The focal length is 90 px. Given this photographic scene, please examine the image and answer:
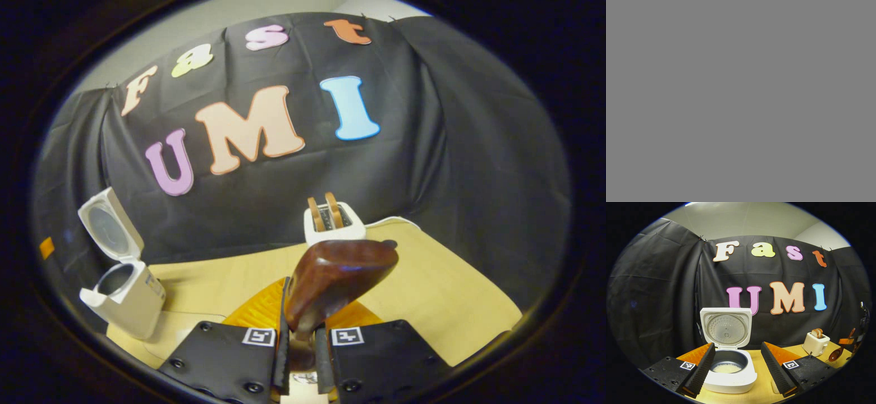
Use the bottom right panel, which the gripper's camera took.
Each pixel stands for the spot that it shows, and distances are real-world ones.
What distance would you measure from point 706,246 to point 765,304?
3.437 feet

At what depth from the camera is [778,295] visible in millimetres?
723

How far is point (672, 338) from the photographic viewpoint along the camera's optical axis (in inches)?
18.18

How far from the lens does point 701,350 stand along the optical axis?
4.35 inches

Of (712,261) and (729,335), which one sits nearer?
(729,335)

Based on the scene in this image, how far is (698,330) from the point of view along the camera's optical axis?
76.8 cm

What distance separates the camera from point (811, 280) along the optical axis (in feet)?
2.228

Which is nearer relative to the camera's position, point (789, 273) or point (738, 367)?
point (738, 367)

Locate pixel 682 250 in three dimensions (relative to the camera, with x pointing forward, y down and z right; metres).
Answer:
(0.545, -0.545, -0.515)

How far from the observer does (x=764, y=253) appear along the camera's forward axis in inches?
29.52

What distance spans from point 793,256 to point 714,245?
896 mm

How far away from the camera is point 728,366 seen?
36.0 cm

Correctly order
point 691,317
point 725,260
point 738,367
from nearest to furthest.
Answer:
1. point 738,367
2. point 691,317
3. point 725,260

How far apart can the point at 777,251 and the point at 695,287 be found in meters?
0.927

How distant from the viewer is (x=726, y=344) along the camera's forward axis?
0.409m

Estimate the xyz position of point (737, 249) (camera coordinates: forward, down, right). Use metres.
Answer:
(0.799, -0.648, -0.031)

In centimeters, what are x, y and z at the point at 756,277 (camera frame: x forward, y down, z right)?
(75.8, -25.2, 14.2)

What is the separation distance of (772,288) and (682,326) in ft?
2.769

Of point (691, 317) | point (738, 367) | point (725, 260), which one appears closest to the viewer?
point (738, 367)

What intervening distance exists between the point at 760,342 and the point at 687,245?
4.218ft

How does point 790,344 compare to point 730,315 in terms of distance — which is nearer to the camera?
point 730,315

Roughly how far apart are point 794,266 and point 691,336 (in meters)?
1.229

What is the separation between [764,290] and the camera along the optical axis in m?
0.748
